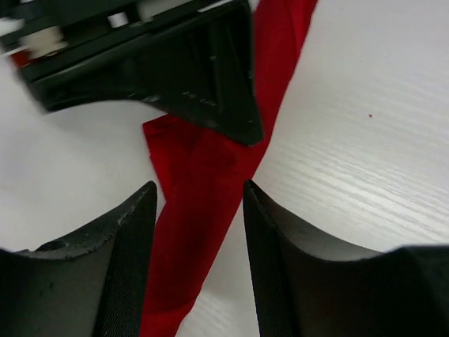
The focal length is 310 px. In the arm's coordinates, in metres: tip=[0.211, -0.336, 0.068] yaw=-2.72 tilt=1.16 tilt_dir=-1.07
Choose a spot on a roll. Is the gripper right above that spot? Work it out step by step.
Roll: pixel (204, 195)
Spot straight below the gripper: (211, 197)
Offset right in the image ≈ -0.005 m
Offset up in the image ≈ 0.001 m
Image right, in the arm's axes = (cos(yaw), sin(yaw)) = (cos(-2.72), sin(-2.72)) = (-0.912, -0.409)
Image up, in the arm's axes = (-sin(yaw), cos(yaw)) = (0.409, -0.912)
Move = offset right × image right + offset up × image up = -0.005 × (-0.912, -0.409) + 0.001 × (0.409, -0.912) = (0.005, 0.001) m
Target = tip + move = (0.211, -0.336) + (0.005, 0.001) = (0.216, -0.335) m
Distance to move = √(0.005² + 0.001²) = 0.005 m
Lined up (within 0.02 m)? 0.005 < 0.02, so yes
